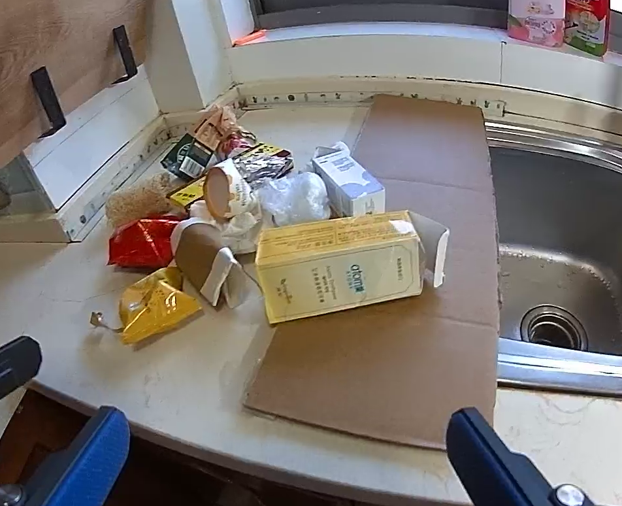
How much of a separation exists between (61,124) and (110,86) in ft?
0.50

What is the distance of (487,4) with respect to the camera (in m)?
0.56

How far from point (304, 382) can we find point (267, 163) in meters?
0.22

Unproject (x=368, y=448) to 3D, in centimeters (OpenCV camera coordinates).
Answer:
(3.7, 11.9, 22.3)

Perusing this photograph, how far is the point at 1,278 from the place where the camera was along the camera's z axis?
424mm

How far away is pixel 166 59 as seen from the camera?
0.53 meters

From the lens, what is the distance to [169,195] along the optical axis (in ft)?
1.40

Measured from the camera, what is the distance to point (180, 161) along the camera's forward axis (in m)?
0.47

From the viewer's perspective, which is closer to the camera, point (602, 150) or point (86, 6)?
point (86, 6)

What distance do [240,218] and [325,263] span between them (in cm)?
11.6

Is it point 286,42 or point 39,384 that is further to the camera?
point 286,42

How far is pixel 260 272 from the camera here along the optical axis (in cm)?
27.6

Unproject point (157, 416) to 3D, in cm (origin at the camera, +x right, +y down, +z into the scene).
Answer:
(-11.1, 11.7, 25.8)

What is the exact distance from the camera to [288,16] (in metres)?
0.65

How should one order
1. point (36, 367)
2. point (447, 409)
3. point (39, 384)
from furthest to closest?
point (39, 384), point (447, 409), point (36, 367)

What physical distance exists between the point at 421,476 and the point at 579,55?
0.61 m

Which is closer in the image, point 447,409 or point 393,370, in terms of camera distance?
point 447,409

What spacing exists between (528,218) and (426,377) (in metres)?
0.42

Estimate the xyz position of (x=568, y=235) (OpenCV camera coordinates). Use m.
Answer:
(0.408, -0.038, 0.539)

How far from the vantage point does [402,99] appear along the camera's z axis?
573mm

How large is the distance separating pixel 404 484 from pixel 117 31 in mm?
565

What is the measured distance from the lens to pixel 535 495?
2.64 inches

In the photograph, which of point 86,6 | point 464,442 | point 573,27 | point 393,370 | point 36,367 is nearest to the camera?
point 464,442
